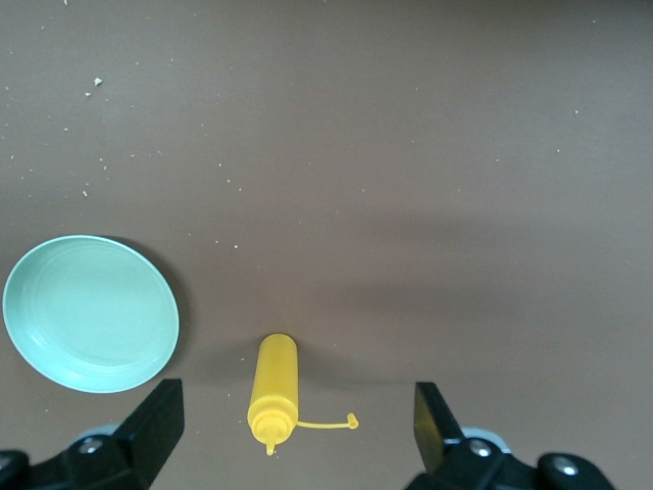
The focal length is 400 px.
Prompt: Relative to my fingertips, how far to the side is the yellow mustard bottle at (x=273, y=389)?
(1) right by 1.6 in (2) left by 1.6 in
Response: (2) left by 1.6 in

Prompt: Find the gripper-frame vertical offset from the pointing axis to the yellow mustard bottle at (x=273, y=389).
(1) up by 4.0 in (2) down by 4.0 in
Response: (2) down by 4.0 in

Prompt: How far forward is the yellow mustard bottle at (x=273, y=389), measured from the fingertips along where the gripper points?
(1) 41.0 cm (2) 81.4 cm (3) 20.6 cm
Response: (3) 20.6 cm

